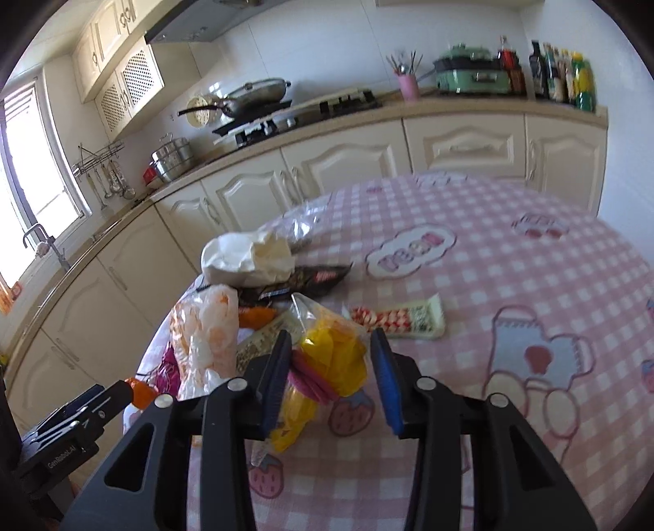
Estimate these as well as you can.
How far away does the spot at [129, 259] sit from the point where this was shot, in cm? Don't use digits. Ninety-two centimetres.
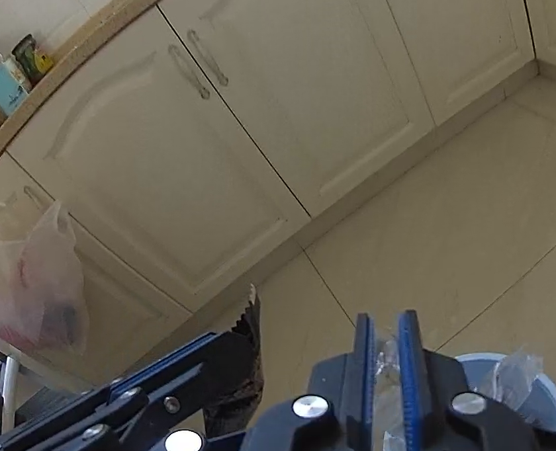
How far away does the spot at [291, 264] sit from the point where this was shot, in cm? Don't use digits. One hundred fourteen centimetres.
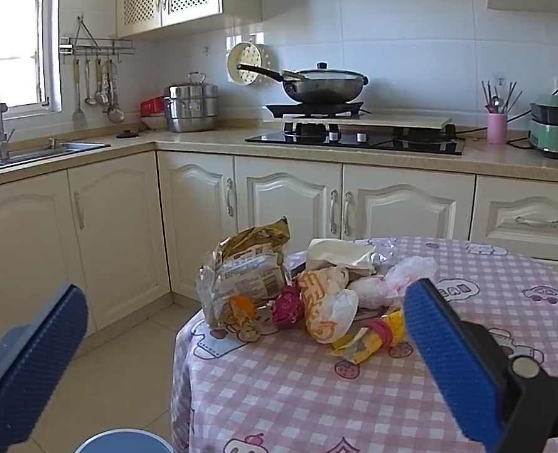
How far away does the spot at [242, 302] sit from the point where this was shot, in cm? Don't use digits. Forty-four centimetres.
